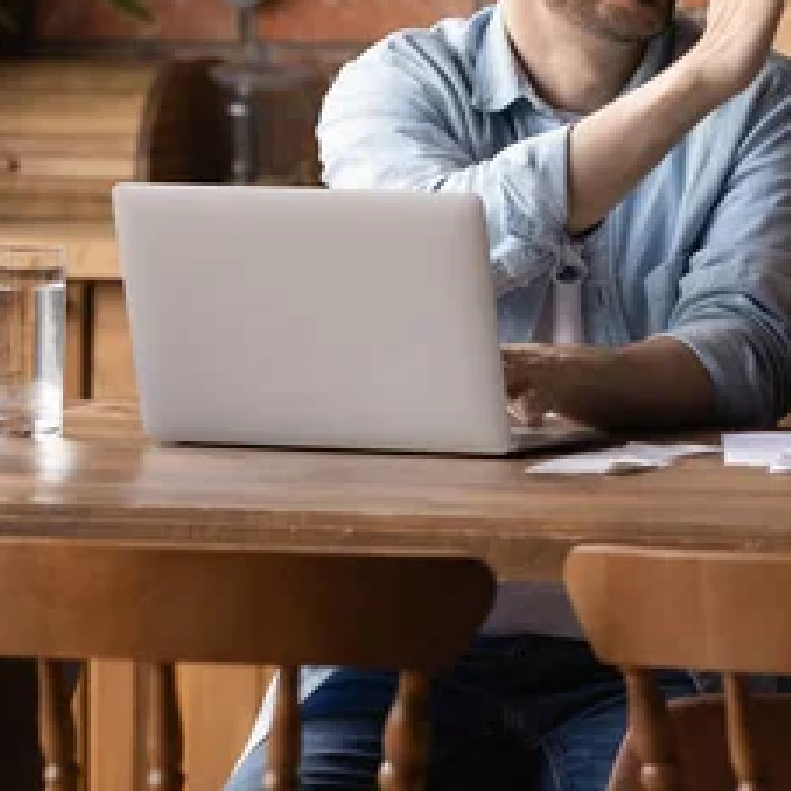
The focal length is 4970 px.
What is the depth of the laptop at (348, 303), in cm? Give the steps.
Endpoints: (138, 415), (585, 430)
Real span ≈ 33.6 cm
Apparent span = √((585 − 138)² + (430 − 415)²) = 447 px
Distance = focal length × real span / apparent span = 4970 × 33.6 / 447 = 373.6 cm
